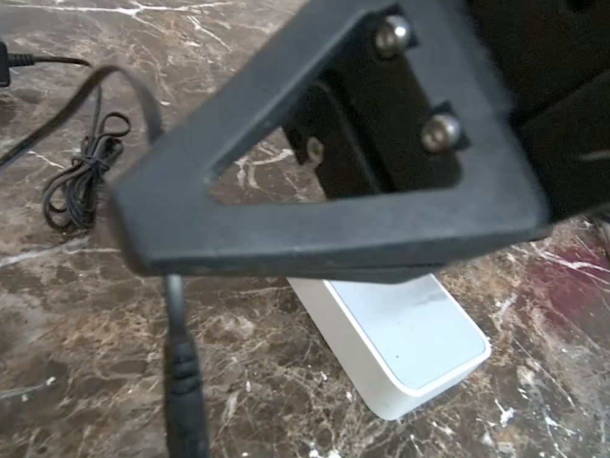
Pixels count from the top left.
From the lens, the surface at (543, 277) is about 31.9cm away.
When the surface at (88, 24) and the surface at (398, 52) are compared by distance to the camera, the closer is the surface at (398, 52).
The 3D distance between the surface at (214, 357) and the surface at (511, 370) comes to 16.8cm.
